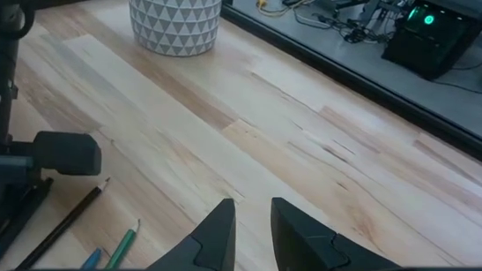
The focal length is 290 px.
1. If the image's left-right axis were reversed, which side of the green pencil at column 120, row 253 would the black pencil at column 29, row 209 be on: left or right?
Right
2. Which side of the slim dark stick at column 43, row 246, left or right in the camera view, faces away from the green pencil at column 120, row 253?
Left
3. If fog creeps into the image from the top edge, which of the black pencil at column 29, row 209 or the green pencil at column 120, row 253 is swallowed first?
The black pencil
